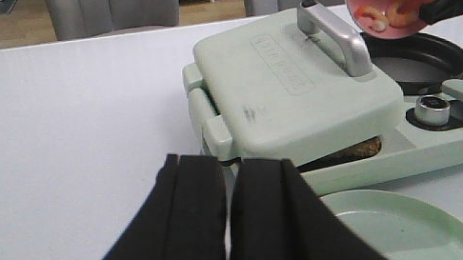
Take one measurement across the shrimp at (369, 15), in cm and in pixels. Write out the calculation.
Physical size ~ 4.3 cm
Edges: (358, 8), (386, 27)
Apparent size = sqrt((386 - 358)**2 + (27 - 8)**2) = 34 px
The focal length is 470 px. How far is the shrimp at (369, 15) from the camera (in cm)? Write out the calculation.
Depth = focal length * physical size / apparent size = 470 * 4.3 / 34 = 59.4 cm
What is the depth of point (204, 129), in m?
0.479
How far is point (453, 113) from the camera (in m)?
0.501
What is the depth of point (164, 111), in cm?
65.7
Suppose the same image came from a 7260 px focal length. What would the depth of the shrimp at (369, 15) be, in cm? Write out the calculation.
Depth = focal length * physical size / apparent size = 7260 * 4.3 / 34 = 918.2 cm
